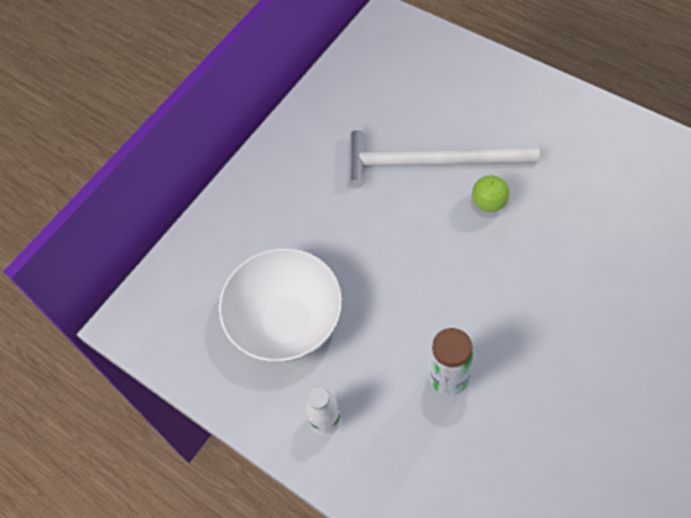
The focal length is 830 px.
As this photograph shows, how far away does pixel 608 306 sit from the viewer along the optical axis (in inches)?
53.59

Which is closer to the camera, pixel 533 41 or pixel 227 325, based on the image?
pixel 227 325

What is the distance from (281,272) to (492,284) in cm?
35.4

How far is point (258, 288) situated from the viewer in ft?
4.594

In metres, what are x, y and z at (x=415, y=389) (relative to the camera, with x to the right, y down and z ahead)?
(0.110, 0.207, 1.319)

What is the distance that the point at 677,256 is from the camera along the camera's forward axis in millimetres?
1394

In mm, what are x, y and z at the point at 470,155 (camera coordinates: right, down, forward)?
(224, -184, 1489)

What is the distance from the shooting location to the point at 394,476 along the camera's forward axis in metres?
1.258

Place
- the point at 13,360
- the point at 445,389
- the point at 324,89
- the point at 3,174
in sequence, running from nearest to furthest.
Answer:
the point at 445,389 → the point at 324,89 → the point at 13,360 → the point at 3,174

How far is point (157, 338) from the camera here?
139.3cm

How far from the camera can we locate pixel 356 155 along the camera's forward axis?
1.504 m

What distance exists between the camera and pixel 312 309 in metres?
1.390

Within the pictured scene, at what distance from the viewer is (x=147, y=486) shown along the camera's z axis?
2186 millimetres

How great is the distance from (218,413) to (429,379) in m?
0.340

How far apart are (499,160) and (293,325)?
0.475 metres

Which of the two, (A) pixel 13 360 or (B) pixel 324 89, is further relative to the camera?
(A) pixel 13 360

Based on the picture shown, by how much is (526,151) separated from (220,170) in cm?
57.1
